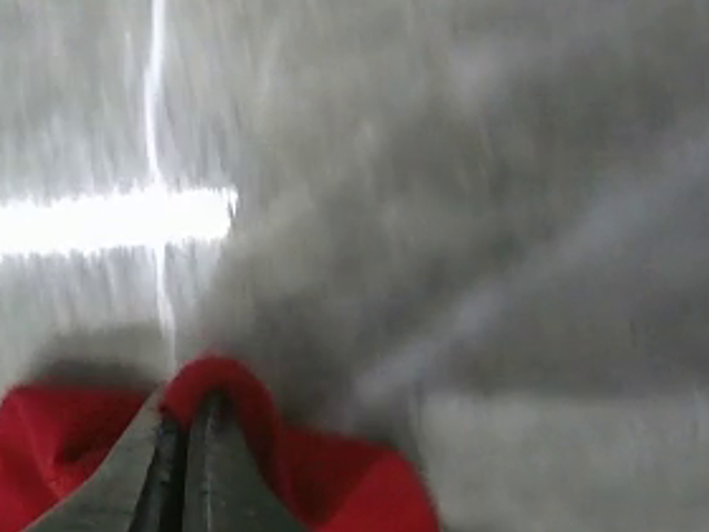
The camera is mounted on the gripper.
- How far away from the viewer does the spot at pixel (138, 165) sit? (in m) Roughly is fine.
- It's roughly 0.14 m from the lens.
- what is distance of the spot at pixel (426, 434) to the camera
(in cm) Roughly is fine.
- 16 cm.
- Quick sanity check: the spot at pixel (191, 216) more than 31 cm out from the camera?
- No
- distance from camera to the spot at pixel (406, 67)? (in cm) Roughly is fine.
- The camera is 13 cm from the spot at pixel (406, 67).
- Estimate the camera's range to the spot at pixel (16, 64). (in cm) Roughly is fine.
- Somewhere near 13 cm.
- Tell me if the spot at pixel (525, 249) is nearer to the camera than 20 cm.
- Yes
